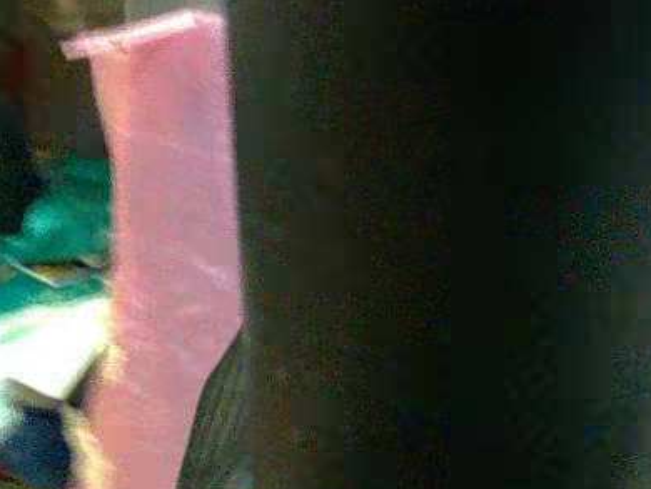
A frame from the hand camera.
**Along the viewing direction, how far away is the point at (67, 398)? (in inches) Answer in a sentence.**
The range from the camera to the point at (67, 398) is 23.5 inches.

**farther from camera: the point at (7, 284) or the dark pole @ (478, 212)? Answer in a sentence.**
Given the point at (7, 284) and the dark pole @ (478, 212), the farther one from the lens is the point at (7, 284).

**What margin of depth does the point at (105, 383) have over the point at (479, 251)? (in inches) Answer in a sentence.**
The depth offset of the point at (105, 383) relative to the point at (479, 251) is 11.7 inches.

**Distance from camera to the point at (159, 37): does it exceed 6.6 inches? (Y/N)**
Y

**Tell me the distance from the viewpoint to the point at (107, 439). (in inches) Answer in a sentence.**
The distance between the lens and the point at (107, 439) is 14.5 inches.

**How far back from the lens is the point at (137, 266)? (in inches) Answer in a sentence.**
From where the picture was taken, the point at (137, 266) is about 12.7 inches away.

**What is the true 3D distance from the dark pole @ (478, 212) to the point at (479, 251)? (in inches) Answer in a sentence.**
The real-world distance between the dark pole @ (478, 212) and the point at (479, 251) is approximately 0.1 inches.

